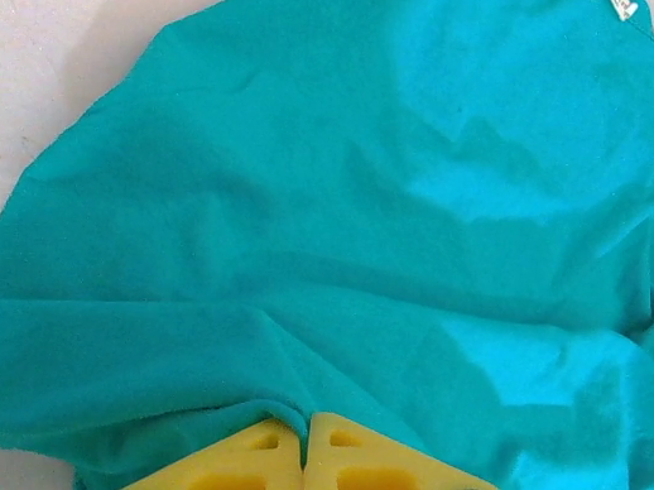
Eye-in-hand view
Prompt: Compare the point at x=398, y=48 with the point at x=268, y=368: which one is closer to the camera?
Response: the point at x=268, y=368

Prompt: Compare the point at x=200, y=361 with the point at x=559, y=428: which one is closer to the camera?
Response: the point at x=200, y=361

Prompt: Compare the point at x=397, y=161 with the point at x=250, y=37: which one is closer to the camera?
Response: the point at x=250, y=37

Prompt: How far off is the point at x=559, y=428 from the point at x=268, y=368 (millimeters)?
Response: about 199 millimetres

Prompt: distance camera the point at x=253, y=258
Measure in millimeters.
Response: about 162 millimetres

